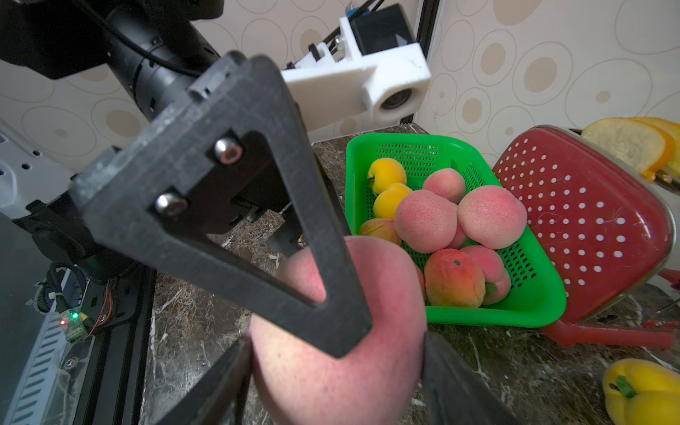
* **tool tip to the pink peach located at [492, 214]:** 29.4 centimetres.
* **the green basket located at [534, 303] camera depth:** 28.4 centimetres.
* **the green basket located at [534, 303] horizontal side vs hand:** Right.
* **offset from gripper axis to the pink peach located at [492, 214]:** 19.7 centimetres right, then 5.4 centimetres down.
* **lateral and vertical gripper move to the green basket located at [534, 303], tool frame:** 23.3 centimetres right, then 13.1 centimetres down.
